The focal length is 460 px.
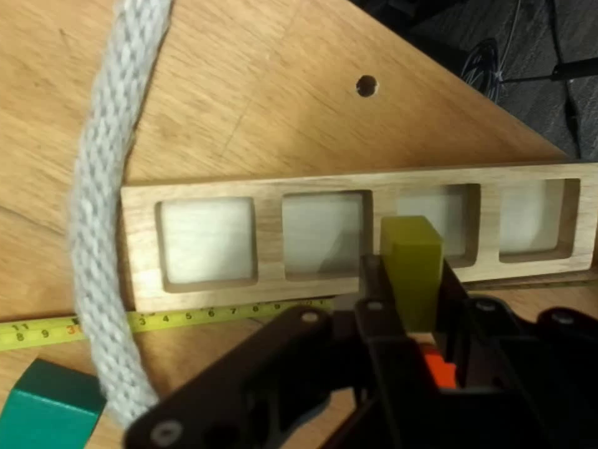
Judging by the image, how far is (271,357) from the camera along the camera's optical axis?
103 mm

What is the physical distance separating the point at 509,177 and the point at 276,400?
0.150 m

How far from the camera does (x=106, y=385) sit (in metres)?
0.188

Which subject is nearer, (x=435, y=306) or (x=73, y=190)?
(x=435, y=306)

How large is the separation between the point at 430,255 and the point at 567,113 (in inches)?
46.70

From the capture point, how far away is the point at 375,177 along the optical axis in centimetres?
19.1

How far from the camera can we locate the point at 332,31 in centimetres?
18.5

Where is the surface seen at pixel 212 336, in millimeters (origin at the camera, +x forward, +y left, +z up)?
(208, 39, -51)

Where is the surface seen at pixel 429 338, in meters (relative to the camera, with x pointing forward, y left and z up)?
(0.220, -0.064, -0.056)

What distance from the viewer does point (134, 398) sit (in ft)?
0.630

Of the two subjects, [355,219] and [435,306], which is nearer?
[435,306]

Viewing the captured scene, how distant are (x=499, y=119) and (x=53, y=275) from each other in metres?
0.202

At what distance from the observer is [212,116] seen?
186mm

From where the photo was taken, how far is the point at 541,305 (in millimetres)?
227

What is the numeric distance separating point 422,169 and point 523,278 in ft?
0.265

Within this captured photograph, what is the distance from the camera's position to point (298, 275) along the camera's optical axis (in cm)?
20.2

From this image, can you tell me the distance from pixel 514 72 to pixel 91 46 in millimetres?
1109

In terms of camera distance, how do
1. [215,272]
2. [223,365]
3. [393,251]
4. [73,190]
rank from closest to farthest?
[223,365] < [393,251] < [73,190] < [215,272]

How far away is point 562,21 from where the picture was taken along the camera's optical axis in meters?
1.052

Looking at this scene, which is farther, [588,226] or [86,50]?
[588,226]

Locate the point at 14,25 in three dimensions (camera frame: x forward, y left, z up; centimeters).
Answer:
(17.1, 10.3, 7.2)

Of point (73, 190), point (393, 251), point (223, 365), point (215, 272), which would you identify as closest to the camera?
point (223, 365)

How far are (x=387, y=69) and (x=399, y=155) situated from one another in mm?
37
